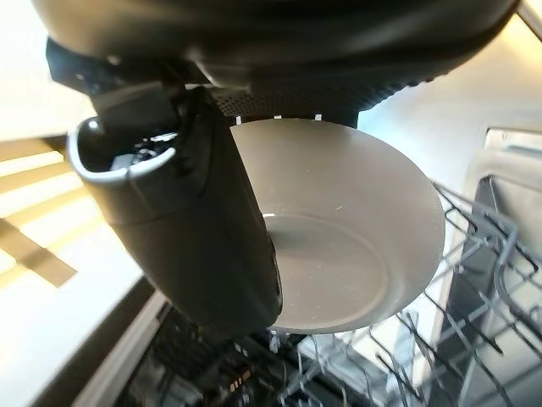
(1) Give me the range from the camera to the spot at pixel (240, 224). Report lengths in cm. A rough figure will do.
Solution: 7 centimetres.
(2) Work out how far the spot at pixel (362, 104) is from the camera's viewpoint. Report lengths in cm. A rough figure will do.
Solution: 8 centimetres.
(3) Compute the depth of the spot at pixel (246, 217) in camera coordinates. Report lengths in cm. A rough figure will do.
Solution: 7 centimetres.
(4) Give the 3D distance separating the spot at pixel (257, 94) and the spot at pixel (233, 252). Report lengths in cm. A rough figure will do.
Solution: 4 centimetres.
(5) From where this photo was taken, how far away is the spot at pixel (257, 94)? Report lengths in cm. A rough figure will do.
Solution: 6 centimetres.
